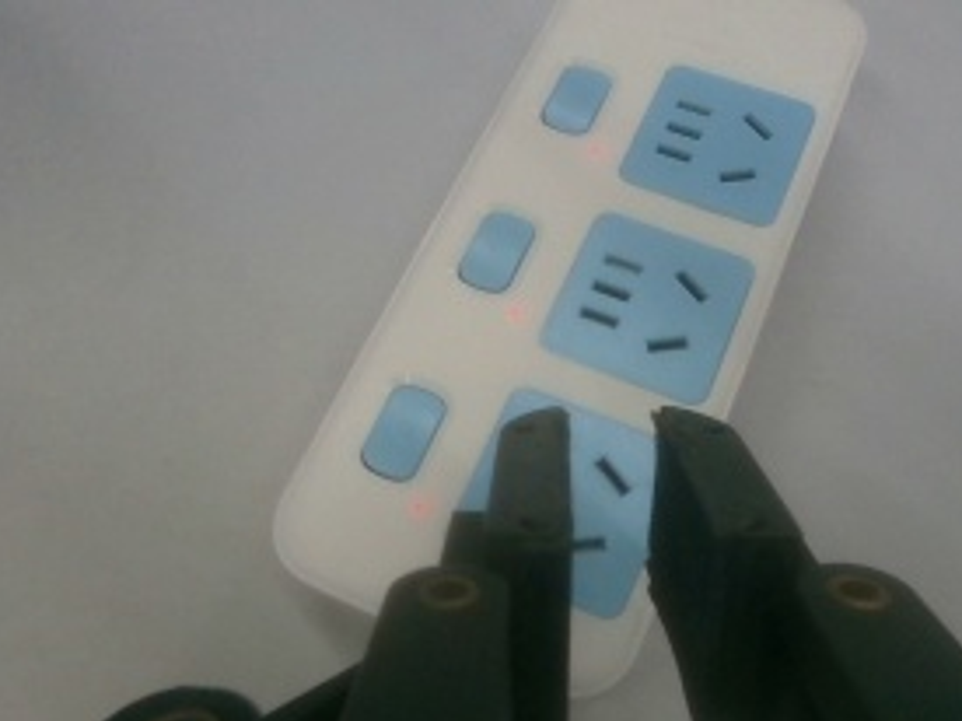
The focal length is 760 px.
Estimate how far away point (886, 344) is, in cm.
17.9
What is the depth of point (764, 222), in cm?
15.6
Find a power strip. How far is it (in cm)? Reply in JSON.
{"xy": [585, 295], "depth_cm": 15.2}
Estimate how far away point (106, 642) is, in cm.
16.1
